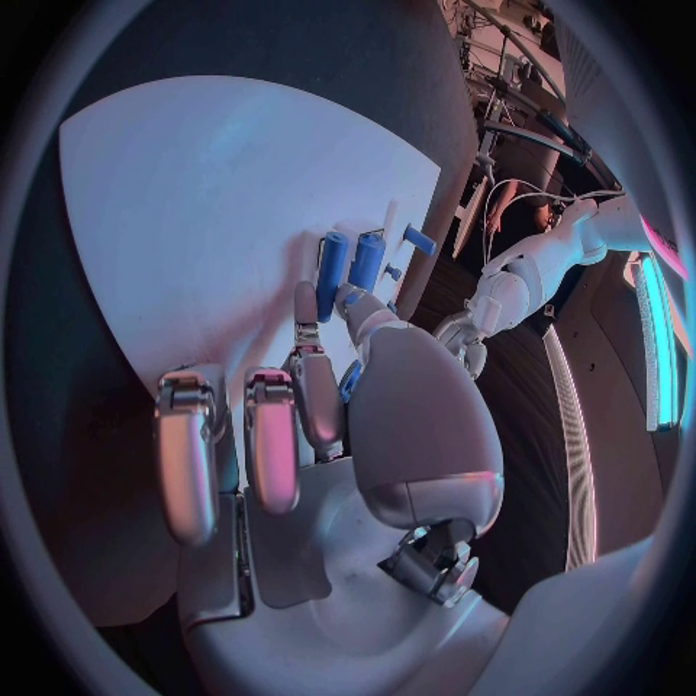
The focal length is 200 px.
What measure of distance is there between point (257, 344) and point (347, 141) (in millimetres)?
125

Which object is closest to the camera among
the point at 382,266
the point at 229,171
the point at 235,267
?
the point at 229,171

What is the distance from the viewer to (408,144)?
0.150m

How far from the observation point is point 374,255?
5.58 inches

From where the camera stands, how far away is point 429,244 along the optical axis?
21.5cm

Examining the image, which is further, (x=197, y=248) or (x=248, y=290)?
(x=248, y=290)

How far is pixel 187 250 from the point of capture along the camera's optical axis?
0.062 metres

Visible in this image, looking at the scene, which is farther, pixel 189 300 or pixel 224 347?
pixel 224 347

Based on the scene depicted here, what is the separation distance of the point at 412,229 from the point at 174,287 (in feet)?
0.824

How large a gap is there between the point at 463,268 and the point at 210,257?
97.52 inches

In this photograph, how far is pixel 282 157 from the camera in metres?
0.076

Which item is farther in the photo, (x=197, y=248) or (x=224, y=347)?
(x=224, y=347)

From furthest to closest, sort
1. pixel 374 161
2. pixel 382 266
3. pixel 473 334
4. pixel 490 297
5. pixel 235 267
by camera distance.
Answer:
pixel 473 334, pixel 490 297, pixel 382 266, pixel 374 161, pixel 235 267

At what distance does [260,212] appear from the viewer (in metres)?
0.083

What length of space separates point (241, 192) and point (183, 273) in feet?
0.125

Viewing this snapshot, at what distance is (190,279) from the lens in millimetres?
69

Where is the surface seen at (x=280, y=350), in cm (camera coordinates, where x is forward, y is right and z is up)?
(15.4, -5.1, -0.2)

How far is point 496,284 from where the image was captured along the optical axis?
0.927 feet

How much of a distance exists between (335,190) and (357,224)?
0.133 feet

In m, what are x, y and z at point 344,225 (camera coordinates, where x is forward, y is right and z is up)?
(0.140, 0.001, 0.075)

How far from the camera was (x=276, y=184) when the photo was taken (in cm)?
8.1

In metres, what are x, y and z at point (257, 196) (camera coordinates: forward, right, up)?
(0.077, -0.041, 0.057)
